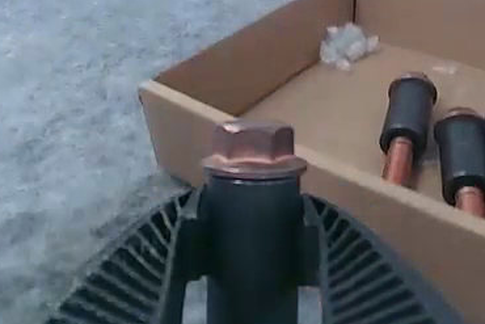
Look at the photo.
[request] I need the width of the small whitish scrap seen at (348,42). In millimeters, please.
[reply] ~21 mm
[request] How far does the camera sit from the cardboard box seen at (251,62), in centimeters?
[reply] ~26 cm
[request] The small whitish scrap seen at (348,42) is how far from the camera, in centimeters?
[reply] ~29 cm
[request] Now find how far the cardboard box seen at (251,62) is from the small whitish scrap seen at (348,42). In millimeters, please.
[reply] ~58 mm
